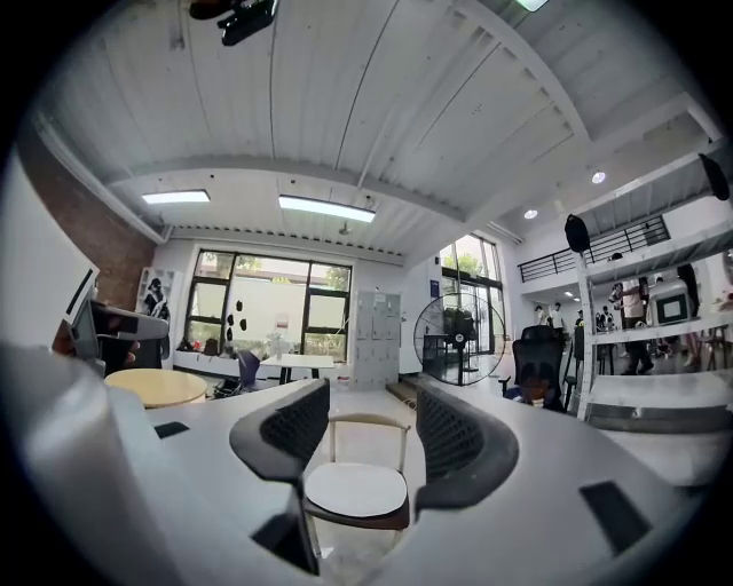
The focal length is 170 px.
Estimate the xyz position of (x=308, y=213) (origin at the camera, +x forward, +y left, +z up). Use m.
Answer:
(2.755, 1.081, 1.396)

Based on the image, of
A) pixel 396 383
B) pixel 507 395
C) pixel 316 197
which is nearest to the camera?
pixel 507 395

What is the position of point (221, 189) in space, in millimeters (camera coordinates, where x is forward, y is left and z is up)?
(1946, 2310, 1620)

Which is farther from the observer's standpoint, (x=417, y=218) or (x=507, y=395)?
(x=417, y=218)

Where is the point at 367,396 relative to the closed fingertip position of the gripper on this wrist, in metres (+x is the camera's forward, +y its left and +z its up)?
(2.707, 0.066, -1.760)

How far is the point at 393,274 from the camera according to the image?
172.78 inches

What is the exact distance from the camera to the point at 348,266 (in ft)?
14.106

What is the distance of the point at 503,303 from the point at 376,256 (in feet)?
19.530

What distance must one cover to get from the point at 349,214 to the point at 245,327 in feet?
10.576

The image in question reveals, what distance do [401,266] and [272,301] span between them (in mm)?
3259

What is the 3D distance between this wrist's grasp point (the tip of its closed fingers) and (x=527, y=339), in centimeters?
216.8

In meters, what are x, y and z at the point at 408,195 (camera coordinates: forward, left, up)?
(2.186, -0.511, 1.368)

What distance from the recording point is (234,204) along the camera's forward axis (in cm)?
232.2

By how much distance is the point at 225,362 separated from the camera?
9.001ft

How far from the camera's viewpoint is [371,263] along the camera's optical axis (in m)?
4.247

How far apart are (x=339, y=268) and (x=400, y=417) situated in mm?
3383

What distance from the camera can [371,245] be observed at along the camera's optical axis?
12.769 feet

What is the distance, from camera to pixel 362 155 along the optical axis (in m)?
1.693

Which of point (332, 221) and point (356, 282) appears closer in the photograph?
point (332, 221)

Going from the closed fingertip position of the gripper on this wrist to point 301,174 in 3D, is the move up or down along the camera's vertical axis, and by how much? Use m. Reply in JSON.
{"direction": "up", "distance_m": 1.460}

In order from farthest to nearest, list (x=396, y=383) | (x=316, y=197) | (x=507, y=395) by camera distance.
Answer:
1. (x=396, y=383)
2. (x=316, y=197)
3. (x=507, y=395)

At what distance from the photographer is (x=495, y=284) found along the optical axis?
6275 millimetres

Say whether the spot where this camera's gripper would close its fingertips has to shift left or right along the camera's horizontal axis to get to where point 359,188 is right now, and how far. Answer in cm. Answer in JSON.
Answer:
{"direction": "left", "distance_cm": 14.3}

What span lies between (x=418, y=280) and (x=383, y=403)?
3.157 m

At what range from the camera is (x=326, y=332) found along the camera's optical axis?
3.884 metres

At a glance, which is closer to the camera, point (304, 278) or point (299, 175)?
point (299, 175)

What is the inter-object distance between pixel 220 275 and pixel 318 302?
242.3 centimetres
